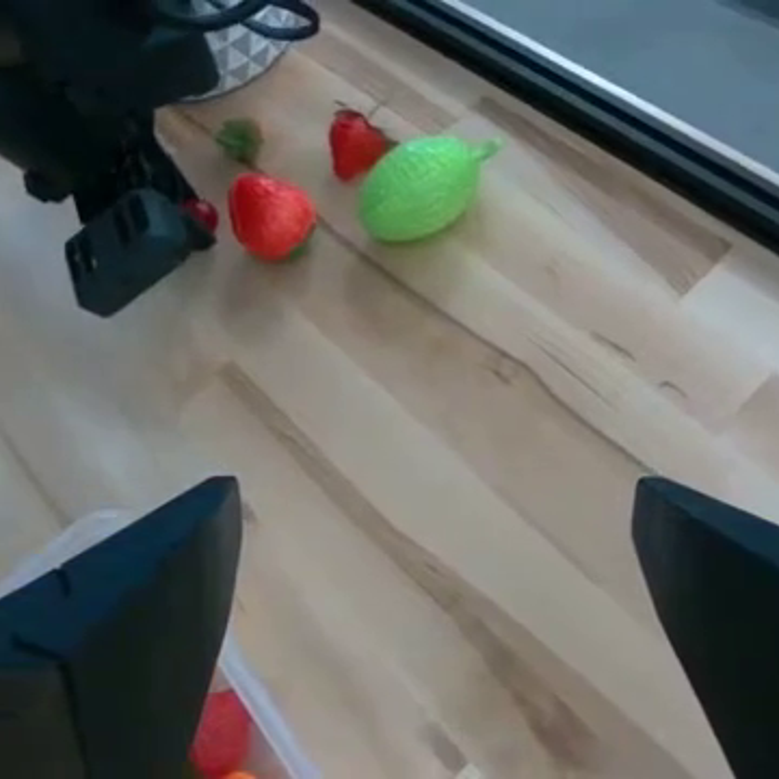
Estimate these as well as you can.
Nudging the red strawberry at (271,206) sideways with fingers on its left side in the camera's view: toward the gripper or away from the gripper?
toward the gripper
To make the centring error on the red strawberry at (271,206) worse, should the camera be rotated right or left?
right
